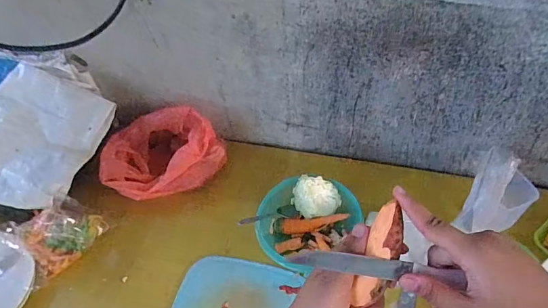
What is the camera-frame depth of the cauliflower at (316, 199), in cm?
74.3
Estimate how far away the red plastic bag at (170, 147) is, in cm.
79.6
